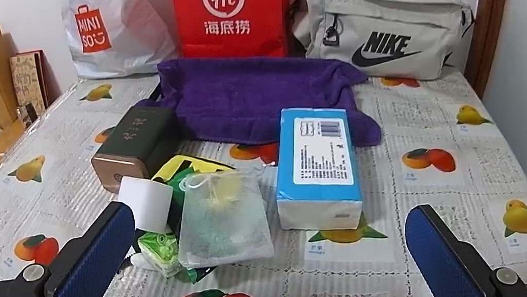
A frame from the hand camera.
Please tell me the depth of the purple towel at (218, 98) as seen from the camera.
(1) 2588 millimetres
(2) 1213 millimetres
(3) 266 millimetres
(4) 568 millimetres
(4)
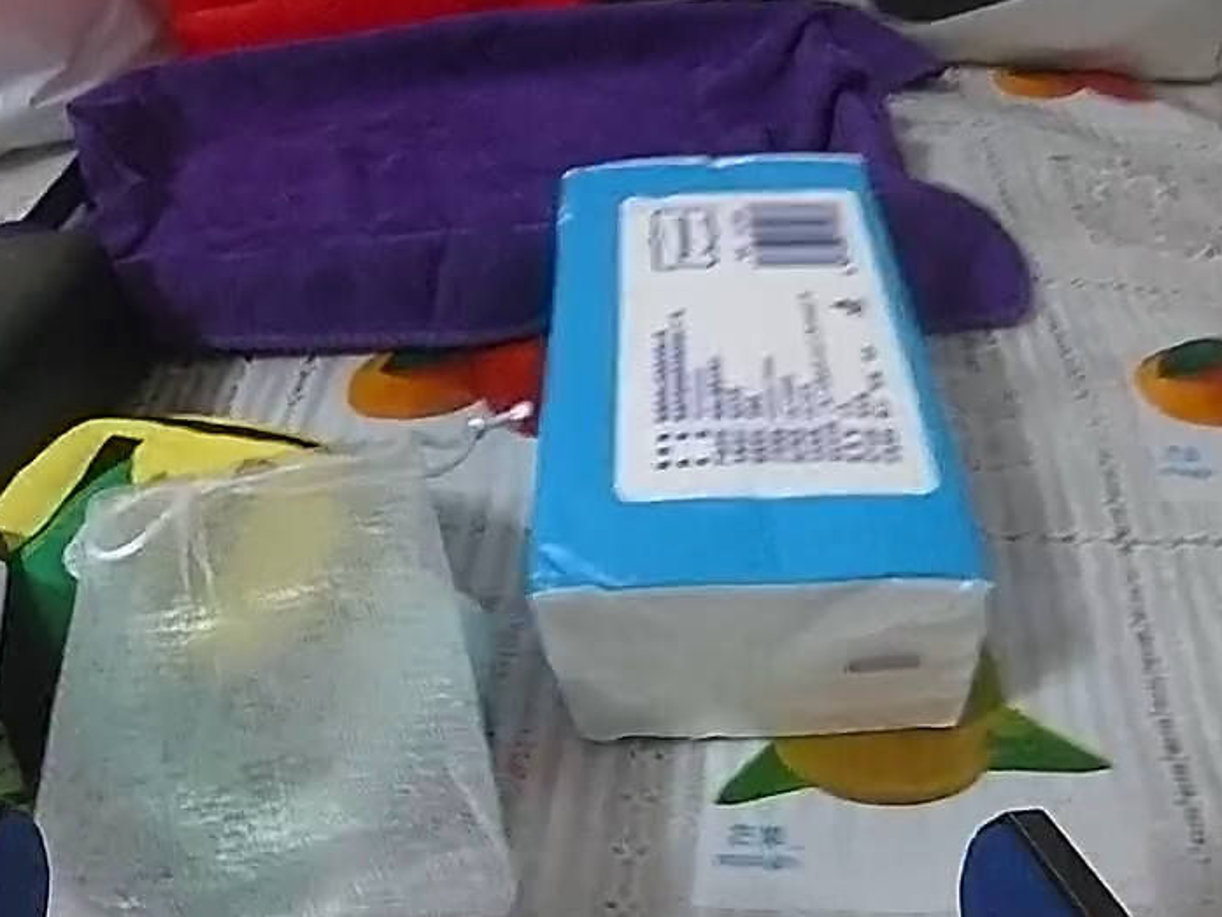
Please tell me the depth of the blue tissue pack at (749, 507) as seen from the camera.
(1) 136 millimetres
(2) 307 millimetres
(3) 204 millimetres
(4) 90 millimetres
(3)
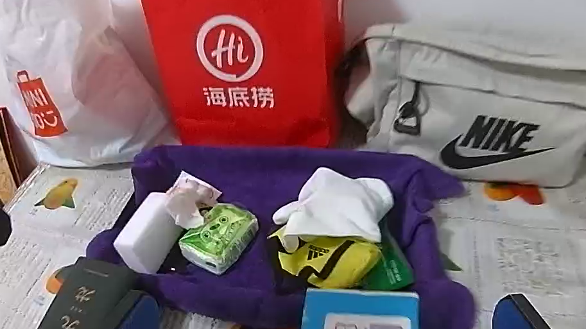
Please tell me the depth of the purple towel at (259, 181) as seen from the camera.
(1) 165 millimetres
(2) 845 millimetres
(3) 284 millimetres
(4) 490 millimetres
(4)
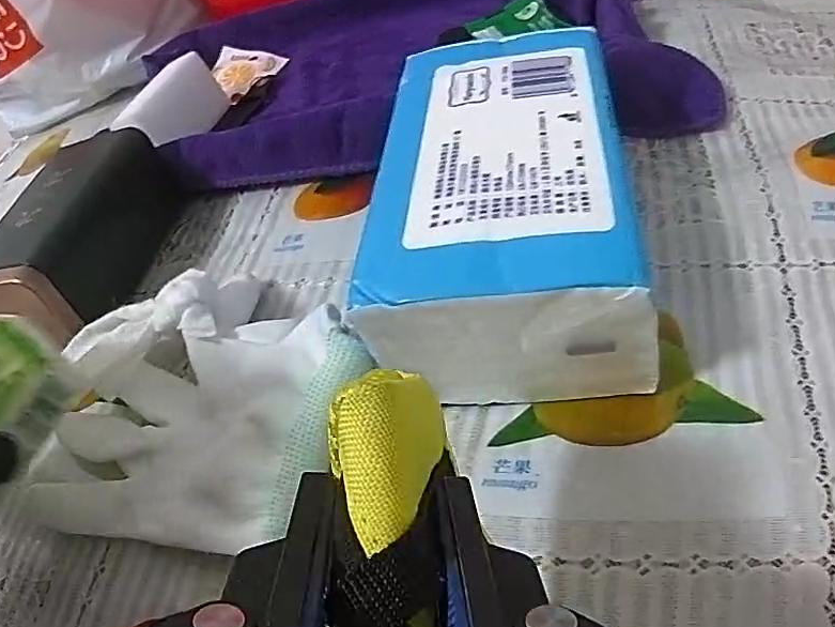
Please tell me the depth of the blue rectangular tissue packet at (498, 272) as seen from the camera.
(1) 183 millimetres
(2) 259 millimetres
(1)
